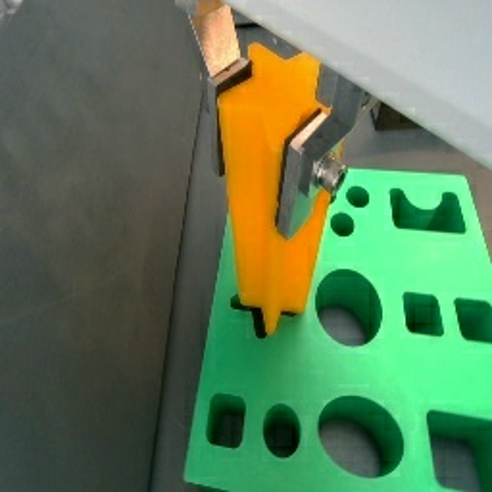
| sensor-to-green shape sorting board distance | 229 millimeters |
